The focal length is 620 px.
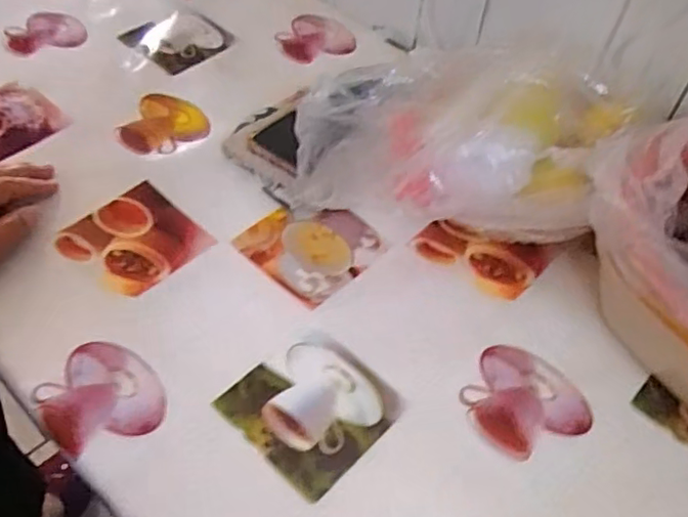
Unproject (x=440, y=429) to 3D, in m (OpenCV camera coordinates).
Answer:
(0.067, 0.118, 0.422)

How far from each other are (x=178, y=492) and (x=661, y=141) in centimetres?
38.9

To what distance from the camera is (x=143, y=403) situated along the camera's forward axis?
16.52 inches

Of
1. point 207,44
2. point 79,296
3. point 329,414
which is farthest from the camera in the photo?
point 207,44

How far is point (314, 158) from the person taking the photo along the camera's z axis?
0.45 meters

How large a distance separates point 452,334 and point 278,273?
146 millimetres

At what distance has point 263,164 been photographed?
54.5 cm

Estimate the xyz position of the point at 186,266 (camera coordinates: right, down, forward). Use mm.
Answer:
(-125, 7, 498)

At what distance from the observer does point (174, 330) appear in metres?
0.46

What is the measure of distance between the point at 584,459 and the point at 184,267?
327 mm

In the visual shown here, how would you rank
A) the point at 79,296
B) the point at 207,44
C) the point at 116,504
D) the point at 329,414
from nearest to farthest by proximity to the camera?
1. the point at 116,504
2. the point at 329,414
3. the point at 79,296
4. the point at 207,44

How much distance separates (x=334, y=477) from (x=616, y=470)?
0.615ft

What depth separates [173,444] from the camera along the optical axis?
400mm

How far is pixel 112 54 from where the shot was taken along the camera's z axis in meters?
0.67

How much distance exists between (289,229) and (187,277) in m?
0.10

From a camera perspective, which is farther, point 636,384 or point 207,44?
point 207,44

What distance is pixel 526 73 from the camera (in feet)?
1.51

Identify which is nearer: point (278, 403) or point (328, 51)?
point (278, 403)

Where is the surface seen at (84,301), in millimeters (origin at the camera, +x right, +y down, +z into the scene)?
(-196, 33, 470)

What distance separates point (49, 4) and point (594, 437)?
0.72 m

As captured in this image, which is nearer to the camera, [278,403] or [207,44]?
[278,403]

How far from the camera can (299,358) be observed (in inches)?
17.76

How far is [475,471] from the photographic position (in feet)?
1.32
